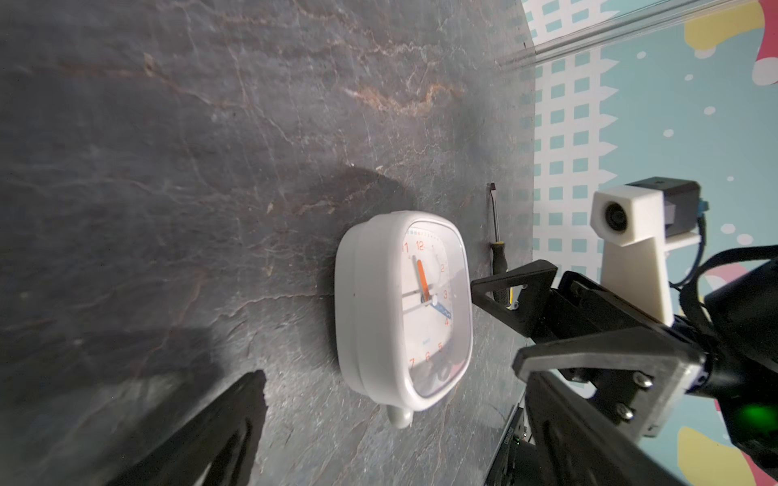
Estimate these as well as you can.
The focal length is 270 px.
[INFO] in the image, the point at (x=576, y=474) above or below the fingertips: below
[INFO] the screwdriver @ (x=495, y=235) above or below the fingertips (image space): above
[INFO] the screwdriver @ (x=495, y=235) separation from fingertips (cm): 31.0
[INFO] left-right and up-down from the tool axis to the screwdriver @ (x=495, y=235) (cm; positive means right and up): [14.0, -7.8]
